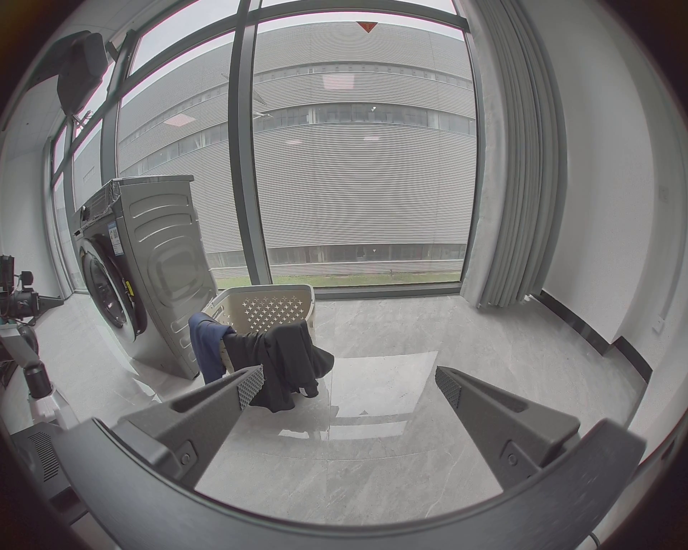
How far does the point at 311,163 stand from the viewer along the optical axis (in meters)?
0.980

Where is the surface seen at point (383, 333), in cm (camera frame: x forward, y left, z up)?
(93.1, -20.6, -30.2)

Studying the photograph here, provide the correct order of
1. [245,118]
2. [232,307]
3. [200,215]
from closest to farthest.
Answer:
[232,307]
[245,118]
[200,215]

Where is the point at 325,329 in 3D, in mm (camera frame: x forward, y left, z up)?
(977, 98, -294)

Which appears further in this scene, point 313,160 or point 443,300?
point 443,300

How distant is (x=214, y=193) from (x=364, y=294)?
1.203m

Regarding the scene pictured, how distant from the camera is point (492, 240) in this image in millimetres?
863

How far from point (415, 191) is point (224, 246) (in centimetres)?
130.8

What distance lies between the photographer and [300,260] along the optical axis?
1230mm

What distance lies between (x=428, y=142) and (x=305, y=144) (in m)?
0.736

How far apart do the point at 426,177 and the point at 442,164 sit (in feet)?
0.472

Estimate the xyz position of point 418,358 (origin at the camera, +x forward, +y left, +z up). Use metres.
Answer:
(0.761, -0.332, -0.376)

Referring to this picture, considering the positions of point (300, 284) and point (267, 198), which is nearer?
point (300, 284)

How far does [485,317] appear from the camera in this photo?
0.969 m

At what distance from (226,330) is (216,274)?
101.0 centimetres

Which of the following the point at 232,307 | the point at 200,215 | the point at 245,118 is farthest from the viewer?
the point at 200,215

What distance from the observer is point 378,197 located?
3.503 ft

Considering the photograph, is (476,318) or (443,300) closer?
(476,318)

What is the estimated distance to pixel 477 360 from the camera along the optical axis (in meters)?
0.701

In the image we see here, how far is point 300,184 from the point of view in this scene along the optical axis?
1.029 meters

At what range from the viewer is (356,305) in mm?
1185

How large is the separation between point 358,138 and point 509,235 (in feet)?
3.372

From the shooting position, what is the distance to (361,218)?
3.682 feet
